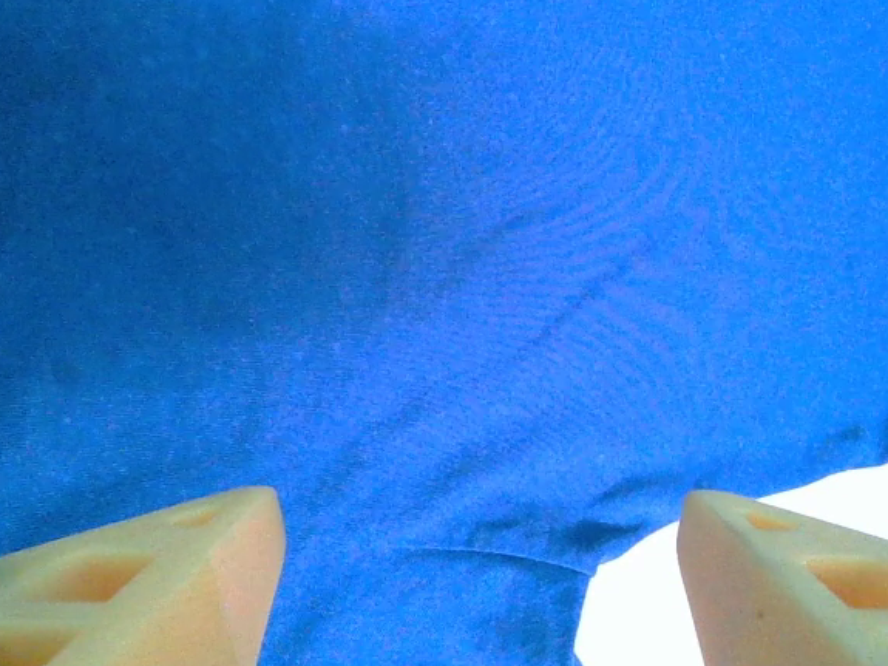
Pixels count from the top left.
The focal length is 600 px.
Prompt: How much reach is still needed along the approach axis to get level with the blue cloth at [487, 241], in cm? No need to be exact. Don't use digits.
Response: twelve centimetres

